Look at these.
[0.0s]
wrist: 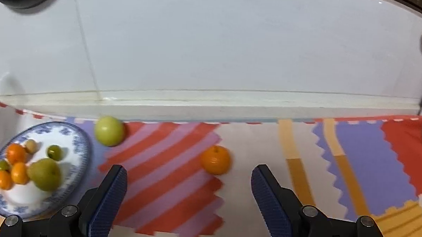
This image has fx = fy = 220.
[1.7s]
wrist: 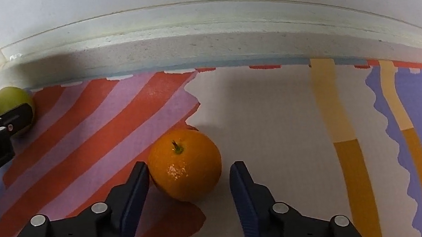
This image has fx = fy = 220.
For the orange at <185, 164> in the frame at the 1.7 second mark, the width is 3.9 centimetres.
